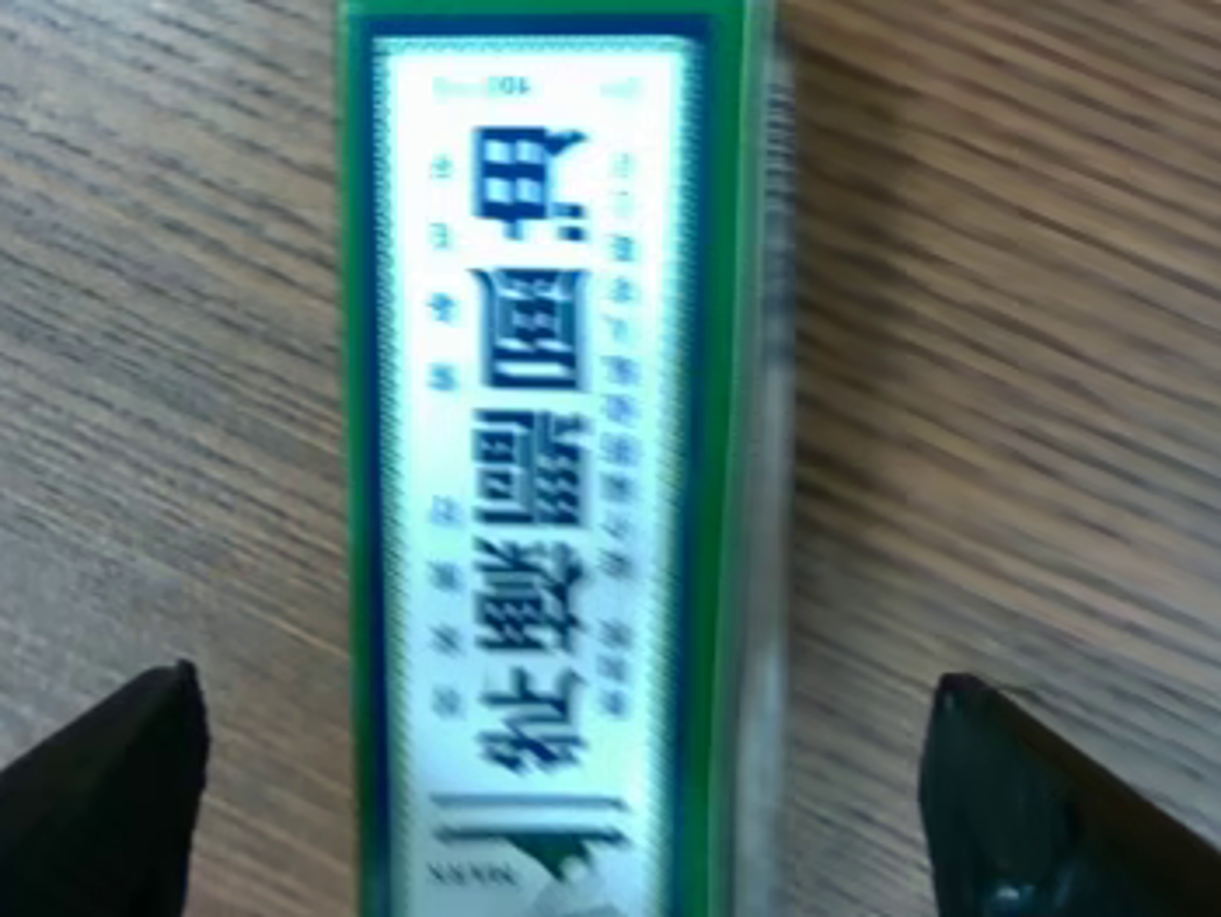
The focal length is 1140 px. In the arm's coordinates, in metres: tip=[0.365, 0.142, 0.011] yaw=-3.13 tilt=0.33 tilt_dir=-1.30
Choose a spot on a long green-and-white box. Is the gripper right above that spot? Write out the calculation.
Long green-and-white box: at (570, 455)
Spot straight below the gripper: (558, 726)
Error right in the picture ≈ 0.001 m
Error up in the picture ≈ 0.025 m
Picture right, in the arm's axes = (cos(yaw), sin(yaw)) = (cos(-3.13), sin(-3.13)) = (-1.000, -0.012)
Picture up, in the arm's axes = (-sin(yaw), cos(yaw)) = (0.012, -1.000)
Move = error right × picture right + error up × picture up = 0.001 × (-1.000, -0.012) + 0.025 × (0.012, -1.000) = (-0.001, -0.025) m
Goal = tip + move = (0.365, 0.142) + (-0.001, -0.025) = (0.364, 0.117) m
Distance to move = √((-0.001)² + (-0.025)²) = 0.025 m
Lined up (within 0.02 m)? 0.025 ≥ 0.02, so no
